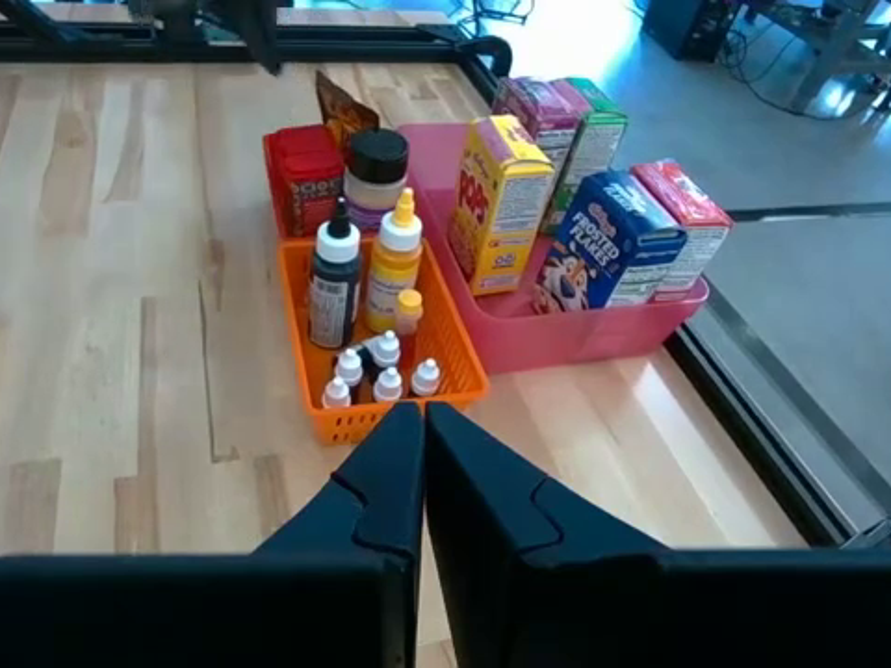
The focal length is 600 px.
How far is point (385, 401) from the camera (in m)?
0.362
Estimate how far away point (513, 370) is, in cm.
45.0
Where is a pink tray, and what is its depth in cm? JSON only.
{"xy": [522, 340], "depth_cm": 42.2}
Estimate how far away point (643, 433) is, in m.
0.428
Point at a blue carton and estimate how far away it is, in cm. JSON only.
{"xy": [617, 238], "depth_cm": 39.4}
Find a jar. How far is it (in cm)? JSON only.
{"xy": [377, 147], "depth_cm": 43.4}
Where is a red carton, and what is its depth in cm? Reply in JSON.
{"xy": [691, 206], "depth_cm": 40.2}
